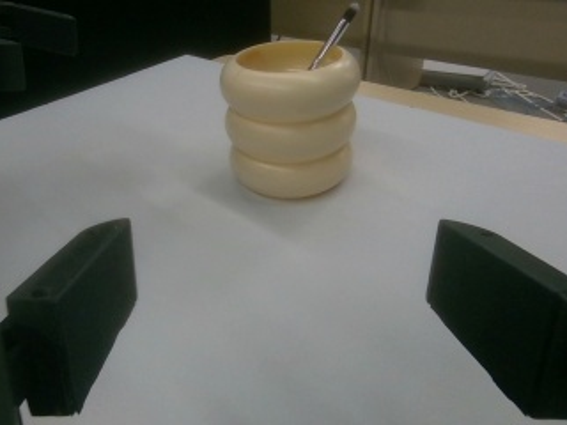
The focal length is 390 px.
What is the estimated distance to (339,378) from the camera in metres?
0.193

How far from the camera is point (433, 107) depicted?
1.607 feet

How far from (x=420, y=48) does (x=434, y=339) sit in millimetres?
1619

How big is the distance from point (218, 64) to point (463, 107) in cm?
34.1

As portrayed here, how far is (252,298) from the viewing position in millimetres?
232

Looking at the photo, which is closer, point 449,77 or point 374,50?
point 374,50

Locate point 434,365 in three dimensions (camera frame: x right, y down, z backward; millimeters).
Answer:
(74, 76, -199)

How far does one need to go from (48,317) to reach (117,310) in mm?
26

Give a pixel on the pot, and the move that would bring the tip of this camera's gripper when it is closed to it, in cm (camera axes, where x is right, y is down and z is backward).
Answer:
[291, 114], offset (0.7, -7.2, -14.5)

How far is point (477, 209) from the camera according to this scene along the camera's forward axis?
0.968ft

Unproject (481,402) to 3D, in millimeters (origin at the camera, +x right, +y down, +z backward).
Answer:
(89, 87, -184)

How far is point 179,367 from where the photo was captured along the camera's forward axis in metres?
0.196

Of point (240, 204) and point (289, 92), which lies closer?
point (289, 92)

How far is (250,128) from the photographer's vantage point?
0.276m

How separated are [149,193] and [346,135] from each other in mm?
167

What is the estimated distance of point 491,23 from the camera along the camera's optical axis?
140.3cm

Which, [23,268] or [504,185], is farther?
[504,185]

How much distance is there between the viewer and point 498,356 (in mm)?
82
